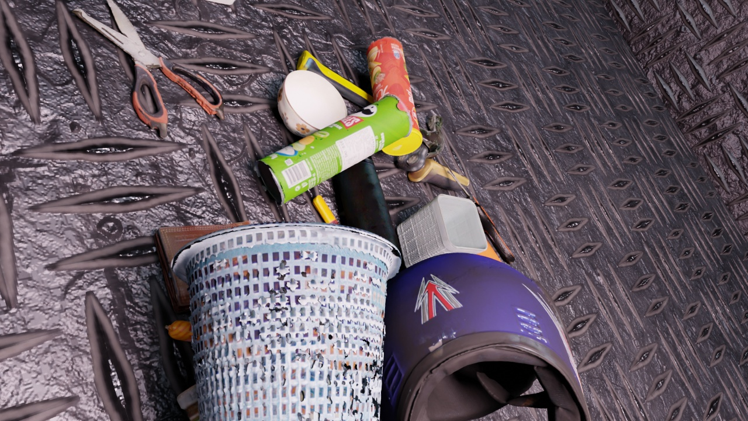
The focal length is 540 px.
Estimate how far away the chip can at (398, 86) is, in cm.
93.4
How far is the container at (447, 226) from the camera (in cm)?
85.7
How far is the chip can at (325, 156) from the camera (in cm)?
77.1
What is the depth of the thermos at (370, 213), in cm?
81.5
